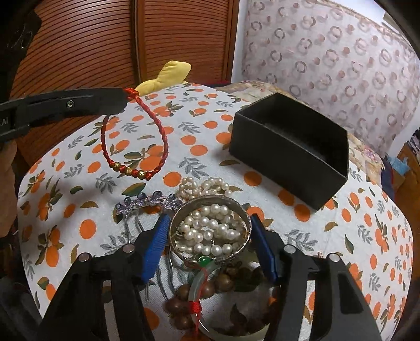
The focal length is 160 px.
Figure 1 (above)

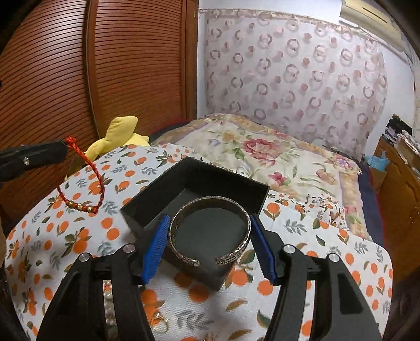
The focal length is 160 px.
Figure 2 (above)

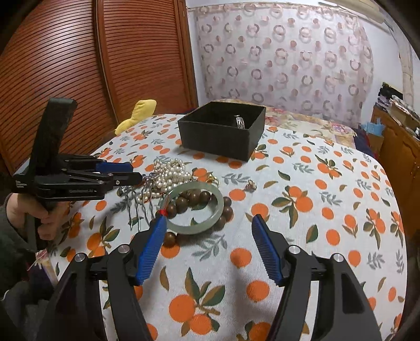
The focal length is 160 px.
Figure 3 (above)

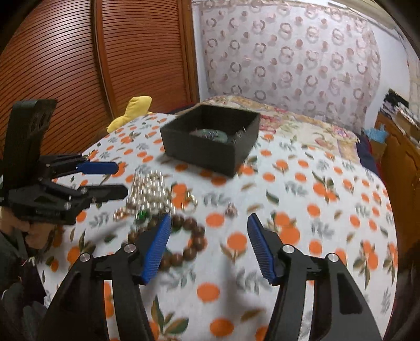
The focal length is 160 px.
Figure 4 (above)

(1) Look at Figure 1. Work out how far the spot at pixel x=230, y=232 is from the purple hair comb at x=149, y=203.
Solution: 3.1 inches
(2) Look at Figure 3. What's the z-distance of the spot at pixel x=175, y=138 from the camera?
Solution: 13.4 inches
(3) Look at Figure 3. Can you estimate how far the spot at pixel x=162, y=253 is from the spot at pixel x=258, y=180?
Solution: 6.1 inches
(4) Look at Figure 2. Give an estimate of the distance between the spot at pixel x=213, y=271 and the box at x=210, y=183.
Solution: 5.5 inches
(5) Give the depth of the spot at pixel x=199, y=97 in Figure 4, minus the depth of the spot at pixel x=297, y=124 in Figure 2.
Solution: 23.1 inches
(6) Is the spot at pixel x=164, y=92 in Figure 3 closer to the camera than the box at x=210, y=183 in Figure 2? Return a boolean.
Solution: false
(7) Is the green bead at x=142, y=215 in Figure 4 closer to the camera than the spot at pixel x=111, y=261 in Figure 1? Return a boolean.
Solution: false
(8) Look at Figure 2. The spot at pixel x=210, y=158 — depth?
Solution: 33.6 inches
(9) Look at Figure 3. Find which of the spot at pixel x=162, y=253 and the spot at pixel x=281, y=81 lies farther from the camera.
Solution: the spot at pixel x=281, y=81
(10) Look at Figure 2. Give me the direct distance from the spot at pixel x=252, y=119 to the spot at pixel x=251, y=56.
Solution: 32.9 inches
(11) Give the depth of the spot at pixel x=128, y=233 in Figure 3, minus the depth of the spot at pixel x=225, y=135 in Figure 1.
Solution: -2.0 inches
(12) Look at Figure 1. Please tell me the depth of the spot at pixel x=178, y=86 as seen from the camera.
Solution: 13.8 inches
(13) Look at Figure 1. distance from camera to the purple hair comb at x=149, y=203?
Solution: 5.5 inches
